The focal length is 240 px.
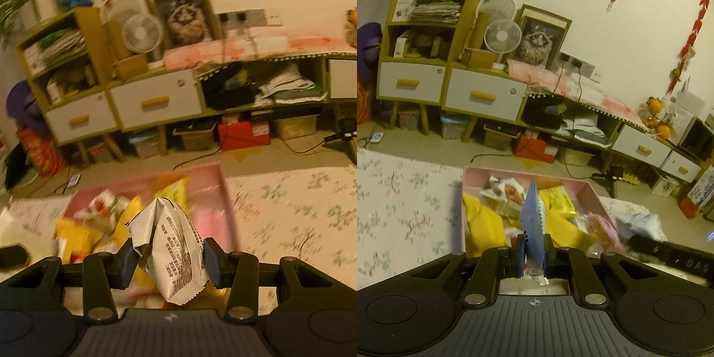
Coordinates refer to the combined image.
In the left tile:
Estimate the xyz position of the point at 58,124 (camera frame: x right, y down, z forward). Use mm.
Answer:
(-608, -281, 1088)

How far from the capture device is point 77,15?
2.466 ft

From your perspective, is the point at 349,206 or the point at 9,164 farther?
the point at 9,164

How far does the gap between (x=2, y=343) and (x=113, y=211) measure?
295mm

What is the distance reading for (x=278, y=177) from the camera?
1.196 feet

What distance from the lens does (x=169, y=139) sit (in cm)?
118.3

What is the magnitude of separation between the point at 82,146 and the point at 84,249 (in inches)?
39.82

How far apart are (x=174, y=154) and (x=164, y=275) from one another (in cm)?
105.2

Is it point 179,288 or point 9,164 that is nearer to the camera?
point 179,288

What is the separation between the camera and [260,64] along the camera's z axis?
865mm

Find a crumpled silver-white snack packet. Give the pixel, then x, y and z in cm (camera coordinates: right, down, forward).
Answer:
(169, 246), at (-0.5, 3.6, 12.4)

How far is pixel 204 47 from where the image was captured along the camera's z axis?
0.88m

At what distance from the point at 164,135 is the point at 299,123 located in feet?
2.08

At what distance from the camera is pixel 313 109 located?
91.8cm

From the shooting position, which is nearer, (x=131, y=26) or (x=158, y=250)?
(x=158, y=250)

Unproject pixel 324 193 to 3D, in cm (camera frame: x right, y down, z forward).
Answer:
(21.9, 2.0, 30.7)

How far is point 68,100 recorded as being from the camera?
3.309ft

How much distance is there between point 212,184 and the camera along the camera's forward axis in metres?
0.38
